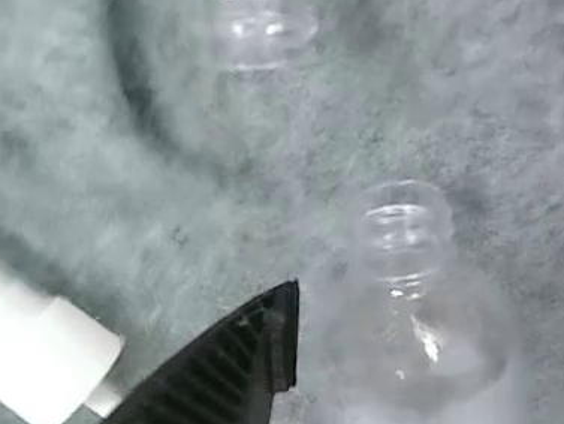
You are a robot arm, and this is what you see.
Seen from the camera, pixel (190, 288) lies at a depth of 0.15 metres.
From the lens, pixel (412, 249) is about 0.15 metres away.
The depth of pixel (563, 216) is 0.14 metres.
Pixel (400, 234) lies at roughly 0.14 metres from the camera.
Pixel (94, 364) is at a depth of 0.14 metres.
